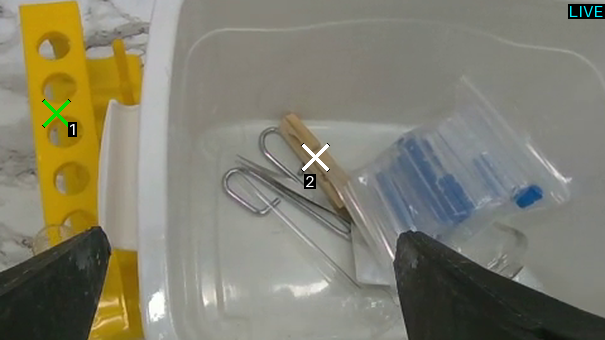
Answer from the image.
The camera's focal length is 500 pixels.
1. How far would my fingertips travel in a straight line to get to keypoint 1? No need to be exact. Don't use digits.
Twenty-two centimetres.
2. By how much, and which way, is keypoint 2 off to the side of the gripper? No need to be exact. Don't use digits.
Right four centimetres.
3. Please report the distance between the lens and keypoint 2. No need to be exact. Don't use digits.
Forty-one centimetres.
